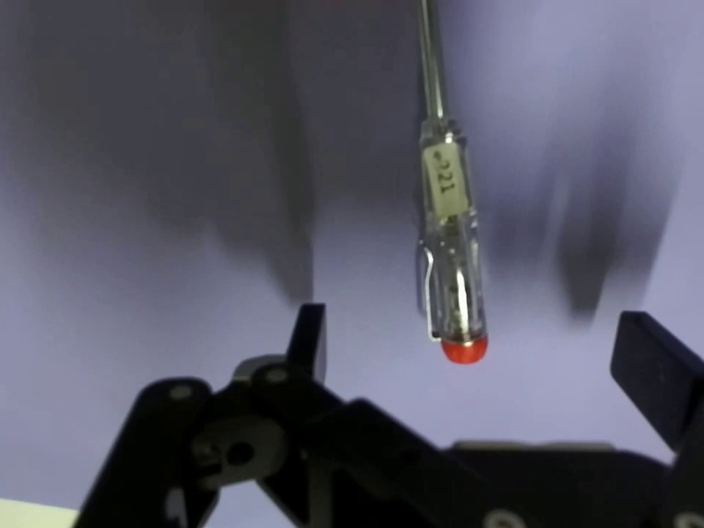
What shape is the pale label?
Rectangular.
Find the distance between the spot at x=493, y=159 and the camera. In m, please.
0.159 m.
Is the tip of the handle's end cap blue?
No, it's red.
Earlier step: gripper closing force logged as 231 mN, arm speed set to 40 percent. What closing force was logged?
231 mN
What's the camera's distance to the screwdriver at x=455, y=242? In m, please.
0.160 m.
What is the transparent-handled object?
A screwdriver, likely a voltage tester.
